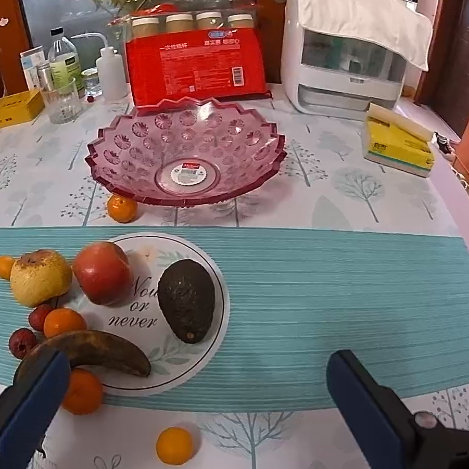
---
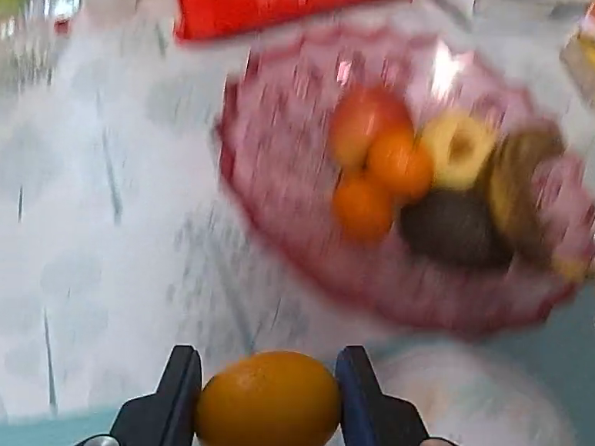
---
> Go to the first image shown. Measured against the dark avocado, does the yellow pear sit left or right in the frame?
Left
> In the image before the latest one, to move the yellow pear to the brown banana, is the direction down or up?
Down
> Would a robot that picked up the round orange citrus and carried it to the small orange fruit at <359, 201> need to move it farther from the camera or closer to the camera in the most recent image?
Farther
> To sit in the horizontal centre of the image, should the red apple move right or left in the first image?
Right
